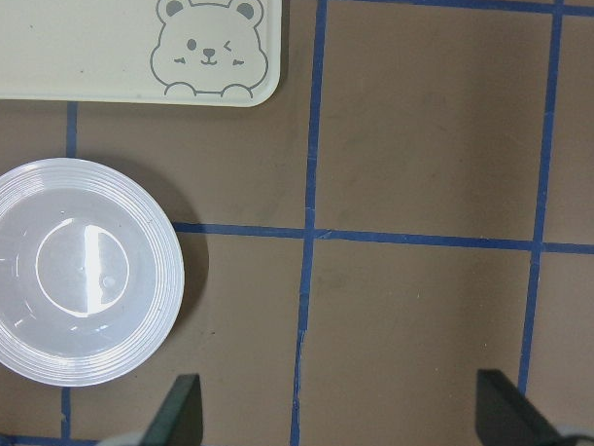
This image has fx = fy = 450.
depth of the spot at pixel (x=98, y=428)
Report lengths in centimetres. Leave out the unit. 48.7
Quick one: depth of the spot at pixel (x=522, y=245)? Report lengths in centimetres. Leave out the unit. 46.7
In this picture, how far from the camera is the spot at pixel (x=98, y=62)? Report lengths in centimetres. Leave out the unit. 44.8
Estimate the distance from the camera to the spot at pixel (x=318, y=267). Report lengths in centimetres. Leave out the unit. 47.0
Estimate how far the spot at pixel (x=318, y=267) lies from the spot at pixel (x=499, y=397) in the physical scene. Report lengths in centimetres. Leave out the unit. 34.3
